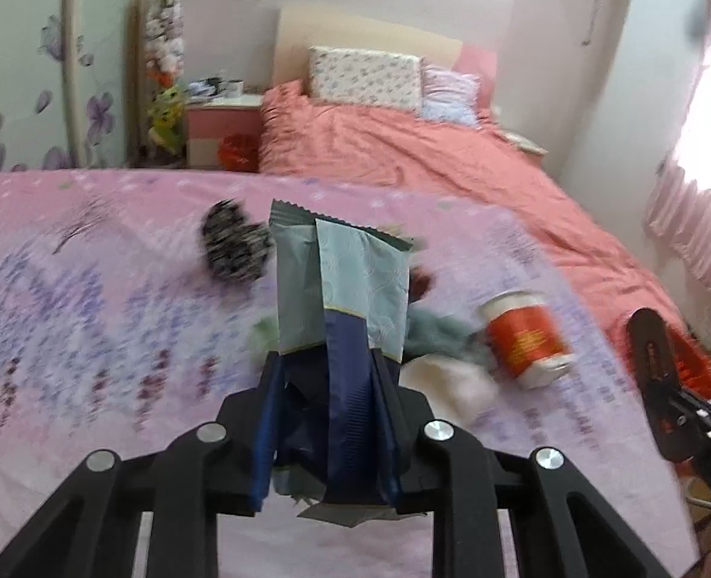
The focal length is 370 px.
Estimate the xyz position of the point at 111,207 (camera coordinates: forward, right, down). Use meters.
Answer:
(0.384, -0.305, -0.100)

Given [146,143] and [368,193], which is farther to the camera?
[146,143]

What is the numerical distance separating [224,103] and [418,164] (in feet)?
3.666

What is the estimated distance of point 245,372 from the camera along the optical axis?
0.858 feet

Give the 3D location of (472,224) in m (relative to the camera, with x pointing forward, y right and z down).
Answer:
(0.524, 0.174, -0.094)

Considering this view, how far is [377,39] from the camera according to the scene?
189.4 cm

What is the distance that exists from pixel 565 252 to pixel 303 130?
113.2 cm

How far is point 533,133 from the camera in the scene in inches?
103.65

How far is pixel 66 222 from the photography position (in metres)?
0.342

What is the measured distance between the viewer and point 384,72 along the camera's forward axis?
191.5 cm

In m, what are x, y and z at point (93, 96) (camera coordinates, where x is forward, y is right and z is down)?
(1.261, -1.243, -0.918)

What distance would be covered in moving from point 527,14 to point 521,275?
2.706m

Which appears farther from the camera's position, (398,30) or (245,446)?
(398,30)

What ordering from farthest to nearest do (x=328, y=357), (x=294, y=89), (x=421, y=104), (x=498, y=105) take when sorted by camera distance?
(x=498, y=105) > (x=421, y=104) > (x=294, y=89) > (x=328, y=357)

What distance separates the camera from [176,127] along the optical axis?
1.882m

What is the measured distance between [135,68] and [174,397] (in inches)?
91.81

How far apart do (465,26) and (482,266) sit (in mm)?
2405

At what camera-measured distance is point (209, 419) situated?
0.739 ft

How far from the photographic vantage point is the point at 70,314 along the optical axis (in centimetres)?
25.3

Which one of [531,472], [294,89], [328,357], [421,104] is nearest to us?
[531,472]

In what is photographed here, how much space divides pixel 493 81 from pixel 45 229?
8.940 feet

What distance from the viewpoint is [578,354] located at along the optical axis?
353mm

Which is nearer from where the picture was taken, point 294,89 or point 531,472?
point 531,472
